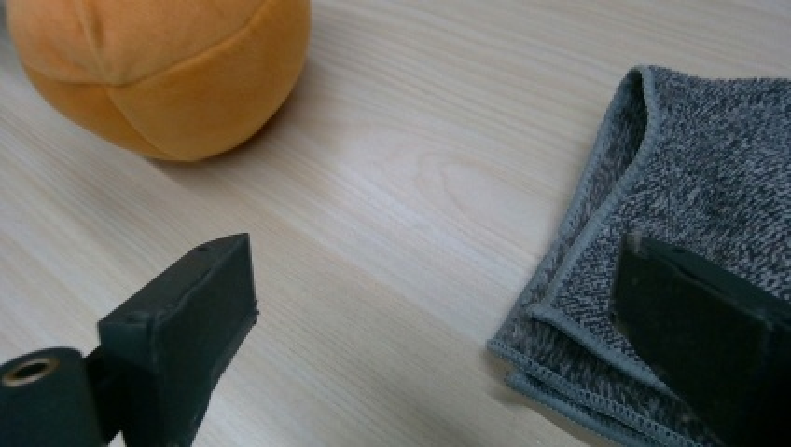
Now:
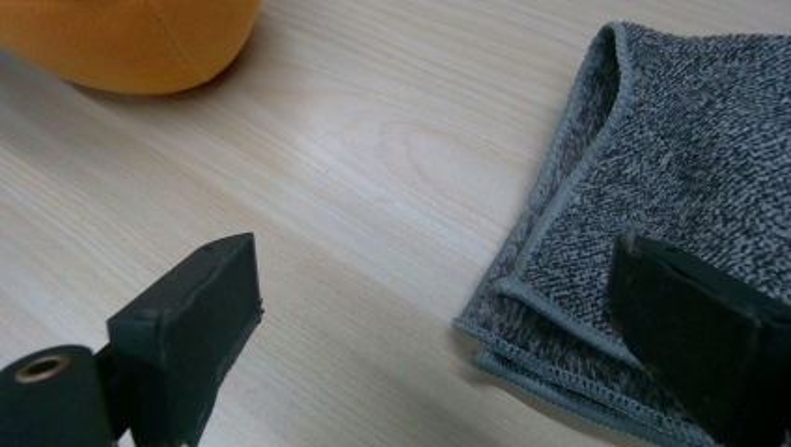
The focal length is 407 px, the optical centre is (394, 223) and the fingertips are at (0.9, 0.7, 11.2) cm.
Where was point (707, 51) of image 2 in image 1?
[733, 93]
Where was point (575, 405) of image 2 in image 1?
[605, 428]
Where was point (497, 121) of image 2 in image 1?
[528, 155]
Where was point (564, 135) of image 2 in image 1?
[593, 169]
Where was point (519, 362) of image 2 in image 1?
[550, 384]
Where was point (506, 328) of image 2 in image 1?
[538, 351]
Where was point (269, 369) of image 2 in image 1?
[314, 381]
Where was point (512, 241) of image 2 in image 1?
[543, 268]
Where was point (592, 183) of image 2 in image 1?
[621, 216]
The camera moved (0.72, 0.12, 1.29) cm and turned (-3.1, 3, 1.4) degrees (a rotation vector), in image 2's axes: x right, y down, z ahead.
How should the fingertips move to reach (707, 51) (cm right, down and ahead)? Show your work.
Same point in image 1: (733, 93)
Lens distortion: small
Without the rotation = (733, 93) rotated by (3.1, -3, -1.4) degrees = (701, 66)
Disparity in y = 66 - 51 = 15 px
Pixels from centre = 66 - 223 = -157 px
Depth = (focal length * move down - pixels from centre * move ahead) / disparity = (407 * 0.12 - (-157) * 1.29) / 15 = (48.84 - (-202.53)) / 15 = 251.37 / 15 = 16.8 cm
Right of the camera ~ 13.1 cm
Down from the camera ~ -7.2 cm
Offset = (right, down, depth) - fingertips = (13.1, -7.2, 16.8) - (0.9, 0.7, 11.2) = (12.2, -7.9, 5.6) cm
If I closed now, would that point be between the fingertips? no
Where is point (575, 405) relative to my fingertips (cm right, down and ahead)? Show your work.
Same point in image 1: (605, 428)
Lens distortion: small
Without the rotation = (605, 428) rotated by (3.1, -3, -1.4) degrees = (578, 392)
Disparity in y = 392 - 405 = -13 px
Pixels from centre = 392 - 223 = 169 px
Depth = (focal length * move down - pixels from centre * move ahead) / disparity = (407 * 0.12 - 169 * 1.29) / (-13) = (48.84 - 218.01) / (-13) = -169.17 / (-13) = 13.0 cm
Right of the camera = (x - centre x) * depth / focal length = (575 - 394) * 13.0 / 407 = 5.8 cm
Down from the camera = (y - centre y) * depth / focal length = (405 - 223) * 13.0 / 407 = 5.8 cm
Offset = (right, down, depth) - fingertips = (5.8, 5.8, 13.0) - (0.9, 0.7, 11.2) = (4.9, 5.1, 1.8) cm
If I closed now, would that point be between the fingertips? no
